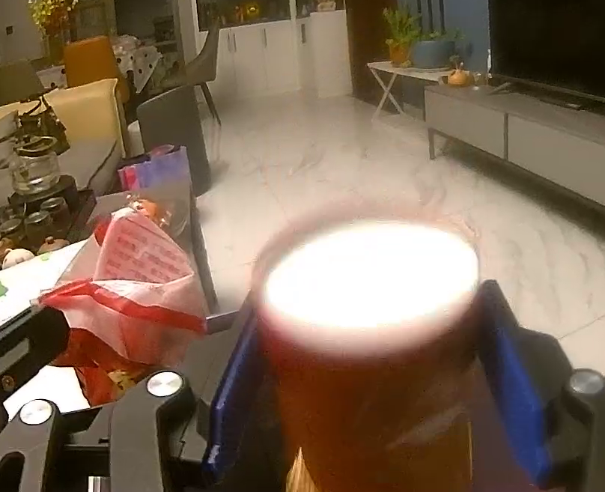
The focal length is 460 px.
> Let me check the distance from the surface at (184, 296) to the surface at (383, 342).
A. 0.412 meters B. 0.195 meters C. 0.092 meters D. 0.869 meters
C.
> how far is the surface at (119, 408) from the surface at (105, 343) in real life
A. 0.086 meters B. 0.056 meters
A.
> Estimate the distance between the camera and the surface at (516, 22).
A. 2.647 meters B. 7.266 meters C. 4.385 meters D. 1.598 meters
D.
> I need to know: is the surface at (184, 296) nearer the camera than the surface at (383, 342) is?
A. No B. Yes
A.
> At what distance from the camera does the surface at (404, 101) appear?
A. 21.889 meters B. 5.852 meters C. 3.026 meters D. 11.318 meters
C.
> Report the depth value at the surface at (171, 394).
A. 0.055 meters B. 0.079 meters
B.
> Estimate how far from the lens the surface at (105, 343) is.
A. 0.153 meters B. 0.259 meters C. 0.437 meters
A.
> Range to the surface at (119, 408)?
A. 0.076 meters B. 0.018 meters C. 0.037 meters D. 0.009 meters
A.
